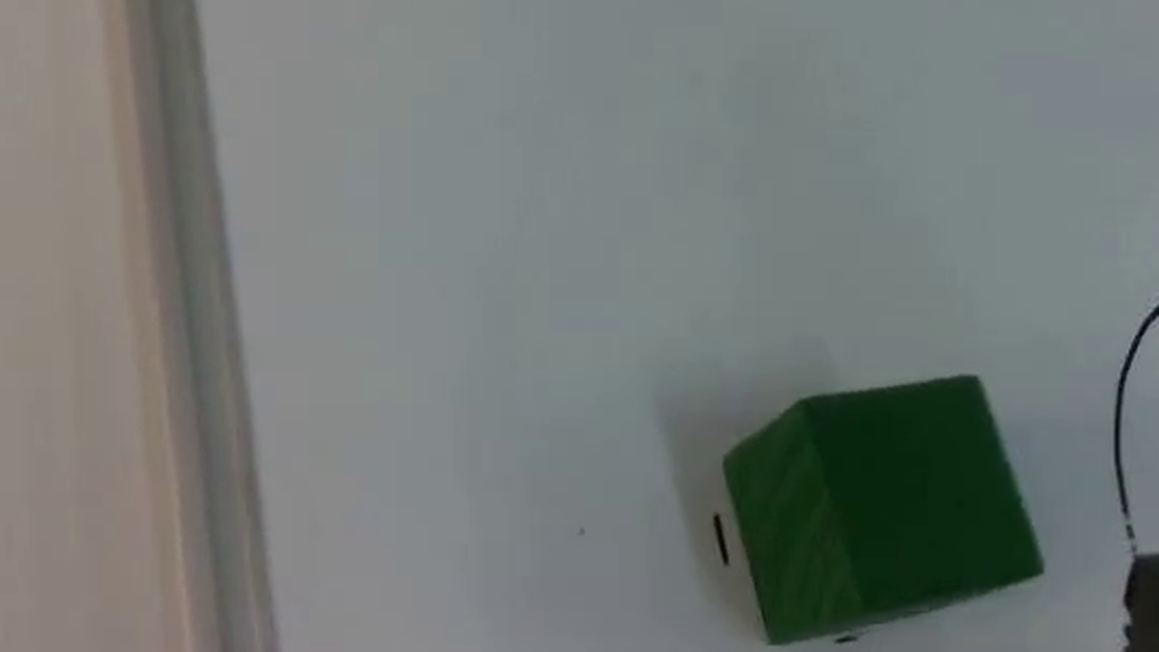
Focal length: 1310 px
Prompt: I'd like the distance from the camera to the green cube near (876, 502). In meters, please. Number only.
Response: 0.289

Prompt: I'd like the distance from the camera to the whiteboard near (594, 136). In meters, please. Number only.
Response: 0.363

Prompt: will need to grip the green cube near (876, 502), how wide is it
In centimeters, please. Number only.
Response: 6.6

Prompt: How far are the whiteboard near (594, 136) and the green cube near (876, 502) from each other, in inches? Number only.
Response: 5.3

